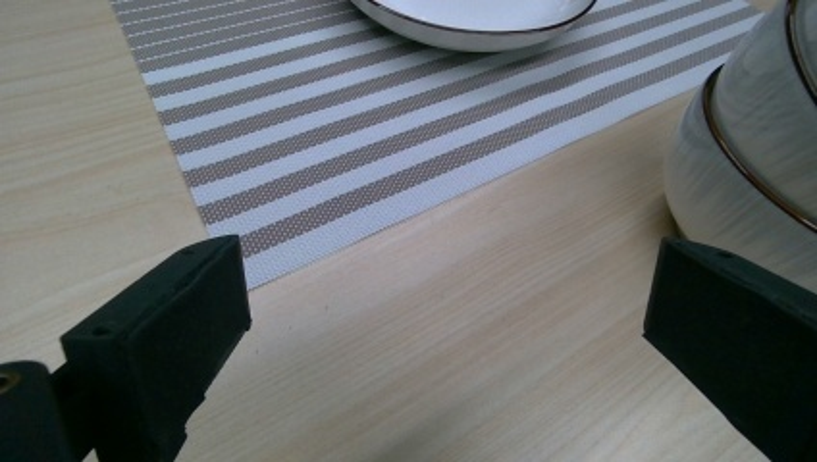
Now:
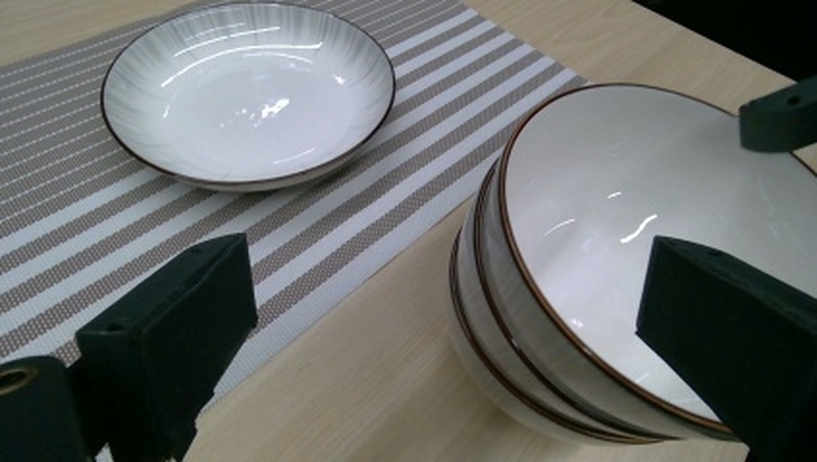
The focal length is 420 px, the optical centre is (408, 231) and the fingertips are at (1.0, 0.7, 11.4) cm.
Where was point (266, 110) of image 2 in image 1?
out of view
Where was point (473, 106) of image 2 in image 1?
[660, 29]
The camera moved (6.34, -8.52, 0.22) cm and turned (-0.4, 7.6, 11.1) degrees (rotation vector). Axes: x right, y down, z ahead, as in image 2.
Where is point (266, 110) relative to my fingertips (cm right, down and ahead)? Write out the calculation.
Same point in image 1: out of view, so can't triangulate
Depth by eye ≈ 29.0 cm
Right of the camera = (x − centre x) × depth ÷ focal length = (266 − 408) × 29.0 ÷ 420 = -9.8 cm
Down from the camera = (y − centre y) × depth ÷ focal length = (110 − 231) × 29.0 ÷ 420 = -8.4 cm
From the fingertips = (right, down, depth) − fingertips = (-9.8, -8.4, 29.0) − (1.0, 0.7, 11.4) = (-10.8, -9.1, 17.6) cm
Between the fingers? no
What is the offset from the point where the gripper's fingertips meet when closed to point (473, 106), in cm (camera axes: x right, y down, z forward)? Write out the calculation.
Same point in image 1: (660, 29)
Lens distortion: small
Without the rotation = (660, 29) rotated by (0.4, -7.6, -11.1) degrees = (550, 1)
Disparity in y = 1 − 106 = -105 px
Pixels from centre = 1 − 231 = -230 px
Depth = (focal length × move down − pixels from centre × move ahead) ÷ disparity = (420 × (-8.52) − (-230) × 0.22) ÷ (-105) = (-3578.4 − (-50.6)) ÷ (-105) = -3527.8 ÷ (-105) = 33.6 cm
Right of the camera = (x − centre x) × depth ÷ focal length = (473 − 408) × 33.6 ÷ 420 = 5.2 cm
Down from the camera = (y − centre y) × depth ÷ focal length = (106 − 231) × 33.6 ÷ 420 = -10.0 cm
From the fingertips = (right, down, depth) − fingertips = (5.2, -10.0, 33.6) − (1.0, 0.7, 11.4) = (4.2, -10.7, 22.2) cm
Between the fingers? no
